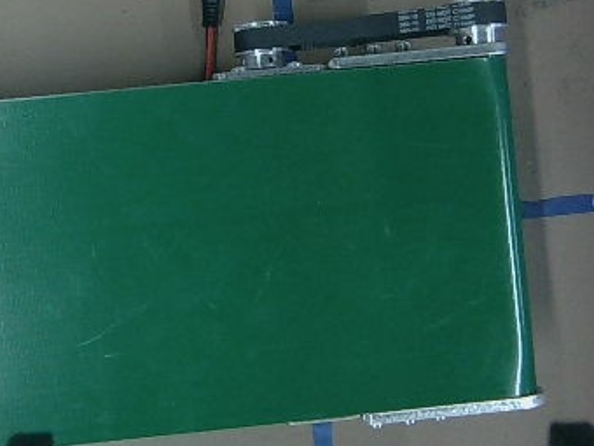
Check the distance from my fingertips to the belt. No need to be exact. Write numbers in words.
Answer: Eight inches.
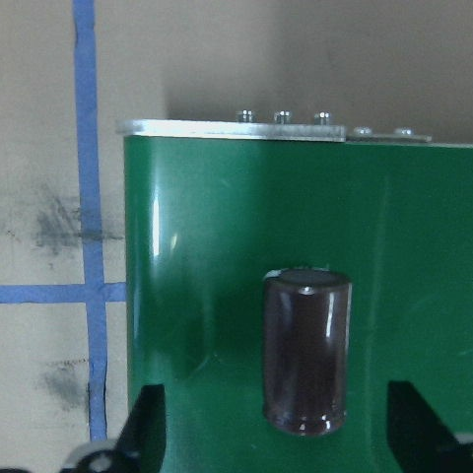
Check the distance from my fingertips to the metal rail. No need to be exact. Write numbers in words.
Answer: Four inches.
